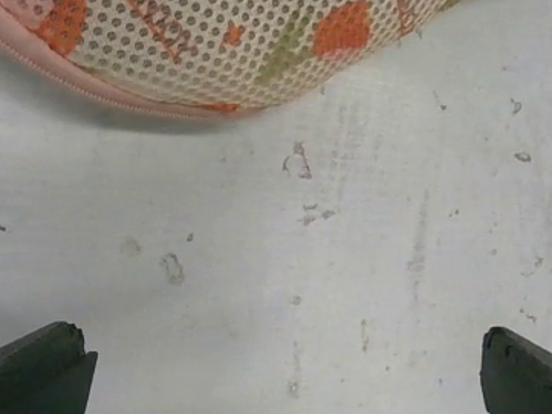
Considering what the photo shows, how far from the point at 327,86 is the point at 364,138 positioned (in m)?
0.03

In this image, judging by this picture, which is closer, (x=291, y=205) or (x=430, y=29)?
(x=291, y=205)

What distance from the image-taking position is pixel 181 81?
17.6cm

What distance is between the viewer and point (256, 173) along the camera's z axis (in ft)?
0.78

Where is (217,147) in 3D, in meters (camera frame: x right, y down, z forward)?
(-0.019, -0.020, 0.228)

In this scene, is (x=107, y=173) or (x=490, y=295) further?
(x=490, y=295)

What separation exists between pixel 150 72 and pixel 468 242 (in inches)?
7.00

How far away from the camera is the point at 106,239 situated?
0.21 metres

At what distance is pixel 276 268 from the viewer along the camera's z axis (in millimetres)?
245

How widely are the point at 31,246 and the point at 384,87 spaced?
5.60 inches

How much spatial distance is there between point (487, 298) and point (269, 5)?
18.9cm

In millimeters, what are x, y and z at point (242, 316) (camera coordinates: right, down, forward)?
(-12, 40, 241)

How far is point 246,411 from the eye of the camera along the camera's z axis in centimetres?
24.6

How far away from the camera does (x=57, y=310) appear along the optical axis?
0.21 meters

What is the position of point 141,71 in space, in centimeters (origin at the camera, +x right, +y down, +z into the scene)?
(-3.3, -3.4, 17.0)

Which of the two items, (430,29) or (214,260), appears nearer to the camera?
(214,260)

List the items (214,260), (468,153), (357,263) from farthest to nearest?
1. (468,153)
2. (357,263)
3. (214,260)

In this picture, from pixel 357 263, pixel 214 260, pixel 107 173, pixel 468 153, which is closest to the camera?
pixel 107 173

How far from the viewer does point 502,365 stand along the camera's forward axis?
0.13 m

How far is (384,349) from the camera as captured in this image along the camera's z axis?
0.910ft

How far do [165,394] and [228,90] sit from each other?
0.11 metres

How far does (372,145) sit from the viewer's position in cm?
26.1

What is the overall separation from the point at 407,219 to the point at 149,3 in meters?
0.15
